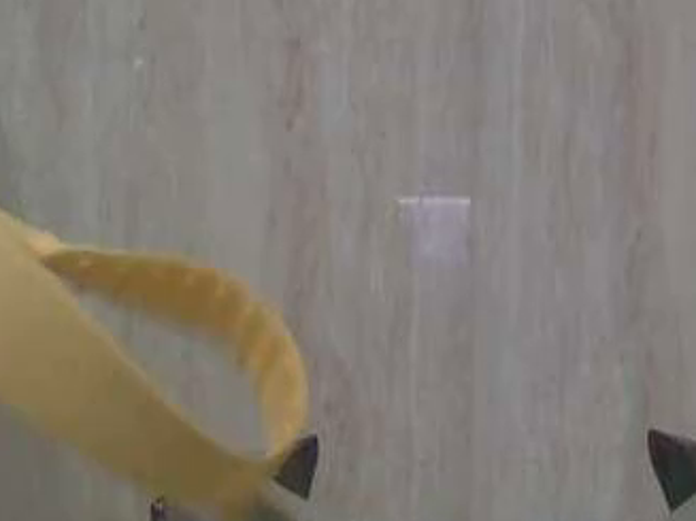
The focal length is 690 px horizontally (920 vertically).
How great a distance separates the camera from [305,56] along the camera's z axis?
17.50 inches

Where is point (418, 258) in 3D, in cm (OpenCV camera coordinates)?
(4.5, -0.1, 43.5)

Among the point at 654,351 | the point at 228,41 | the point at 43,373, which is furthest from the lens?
the point at 228,41

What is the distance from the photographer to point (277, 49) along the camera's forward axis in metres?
0.446

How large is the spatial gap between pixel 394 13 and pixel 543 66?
9.9cm

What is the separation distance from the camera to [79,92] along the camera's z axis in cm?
45.4

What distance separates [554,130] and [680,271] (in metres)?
0.106

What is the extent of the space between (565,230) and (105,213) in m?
0.287

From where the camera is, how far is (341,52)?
0.443 meters

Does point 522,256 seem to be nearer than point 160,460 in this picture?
No

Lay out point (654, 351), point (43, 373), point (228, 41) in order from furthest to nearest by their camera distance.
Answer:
1. point (228, 41)
2. point (654, 351)
3. point (43, 373)

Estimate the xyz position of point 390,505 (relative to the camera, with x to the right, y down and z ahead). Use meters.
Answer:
(0.027, 0.113, 0.429)

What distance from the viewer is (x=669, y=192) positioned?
0.421 metres

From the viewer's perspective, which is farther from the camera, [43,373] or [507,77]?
[507,77]

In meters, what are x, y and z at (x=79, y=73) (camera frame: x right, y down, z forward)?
(-0.162, -0.087, 0.454)

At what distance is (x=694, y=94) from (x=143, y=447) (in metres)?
0.411

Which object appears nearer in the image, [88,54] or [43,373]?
[43,373]

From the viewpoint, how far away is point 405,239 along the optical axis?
43.6 centimetres

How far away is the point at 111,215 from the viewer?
453 millimetres

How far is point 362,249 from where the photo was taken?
0.438 m

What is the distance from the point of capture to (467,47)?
0.436 meters

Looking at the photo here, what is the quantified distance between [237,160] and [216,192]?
0.78 inches

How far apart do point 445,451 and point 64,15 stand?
0.310m
